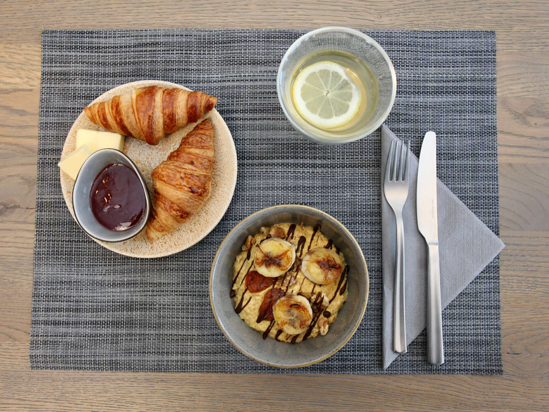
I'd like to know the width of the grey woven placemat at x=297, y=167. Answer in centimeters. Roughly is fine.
Approx. 47 cm

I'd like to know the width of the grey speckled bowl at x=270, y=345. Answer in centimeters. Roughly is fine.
Approx. 14 cm

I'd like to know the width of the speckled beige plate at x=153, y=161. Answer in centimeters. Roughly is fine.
Approx. 17 cm

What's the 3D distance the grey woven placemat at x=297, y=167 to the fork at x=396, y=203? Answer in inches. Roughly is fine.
Approx. 4 in

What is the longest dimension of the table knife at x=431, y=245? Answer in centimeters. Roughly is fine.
Approx. 23 cm

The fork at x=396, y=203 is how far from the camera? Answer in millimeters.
Approx. 485 mm

